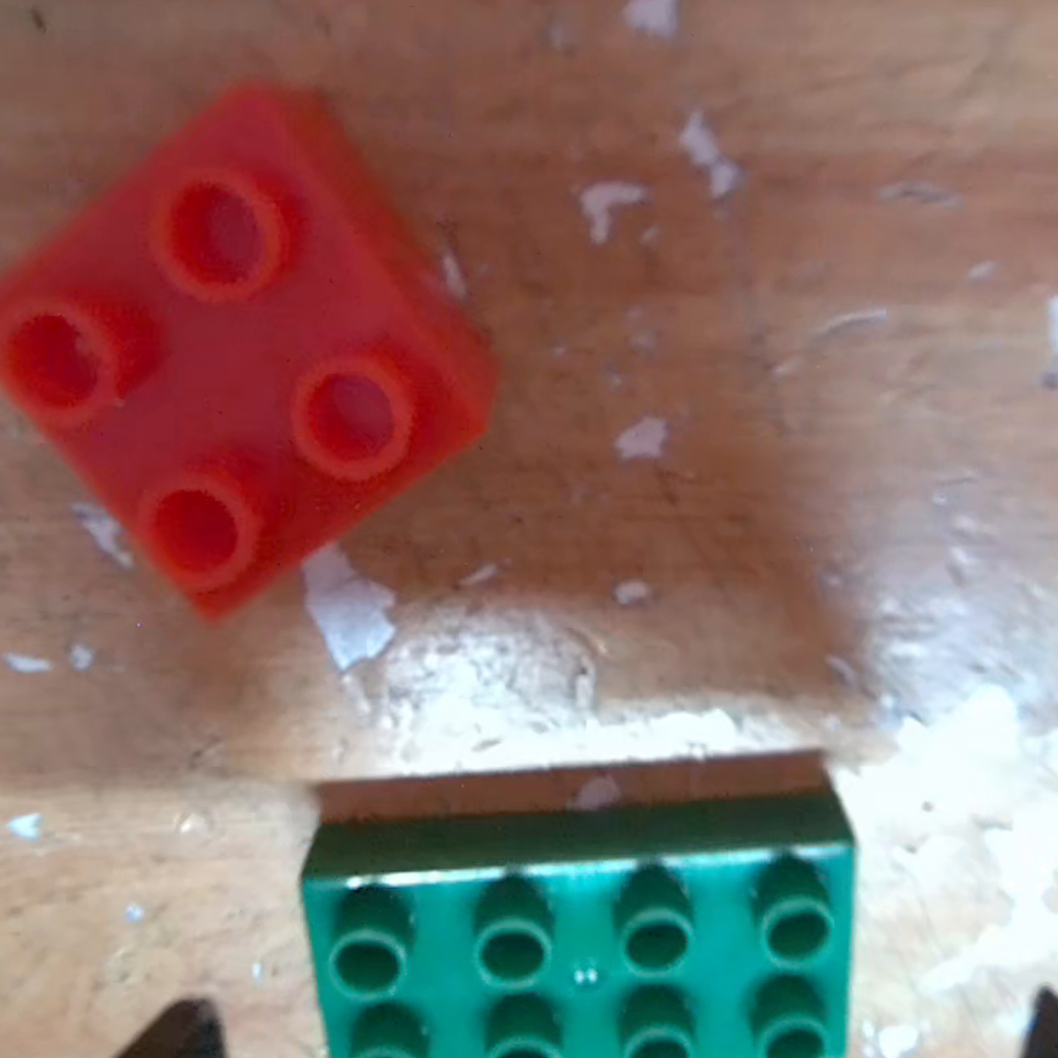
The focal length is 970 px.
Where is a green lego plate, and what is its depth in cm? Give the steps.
Pixel: (631, 941)
Endpoints: (314, 968), (853, 934)
Size in the image = sqrt((853 - 314)^2 + (968 - 934)^2) = 540 px
Actual size ≈ 6.1 cm
Depth = focal length * actual size / size in the image = 970 * 6.1 / 540 = 11.0 cm
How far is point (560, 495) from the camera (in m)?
0.106
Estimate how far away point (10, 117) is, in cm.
9.1
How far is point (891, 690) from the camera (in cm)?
11.6
